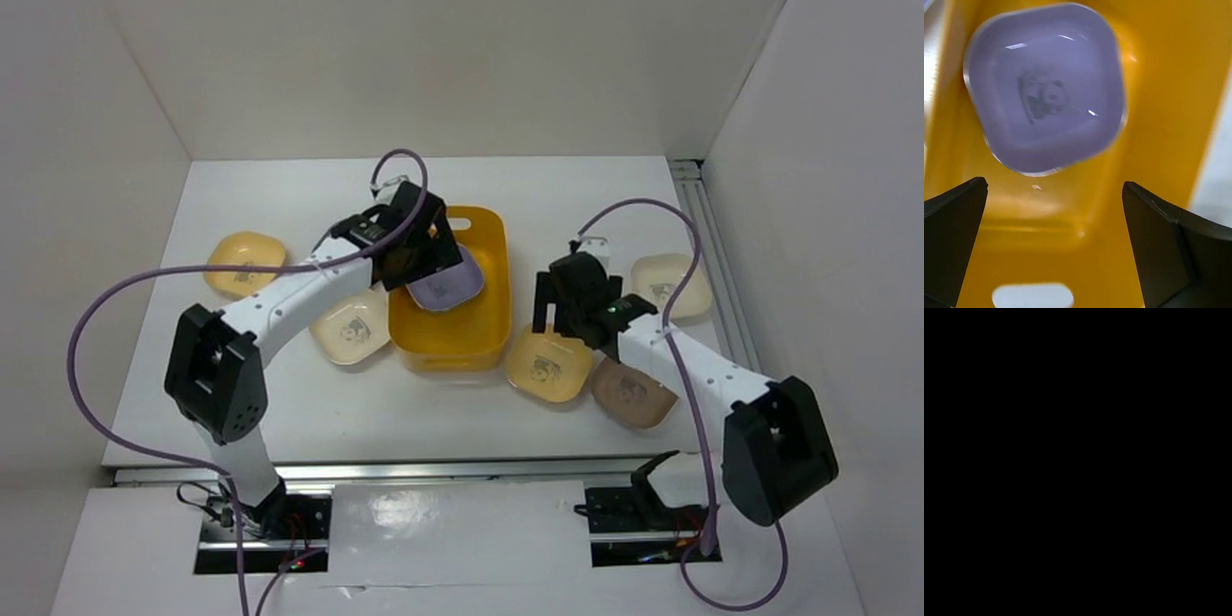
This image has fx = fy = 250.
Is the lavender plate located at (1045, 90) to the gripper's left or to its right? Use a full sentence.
Aligning the TCP with the lavender plate located at (1045, 90) requires a shift to the left.

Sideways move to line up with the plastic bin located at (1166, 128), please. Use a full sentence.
I need to move sideways to line up with the plastic bin located at (1166, 128), and the move is 10.6 cm to the right.

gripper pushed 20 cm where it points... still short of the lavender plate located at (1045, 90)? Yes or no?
no

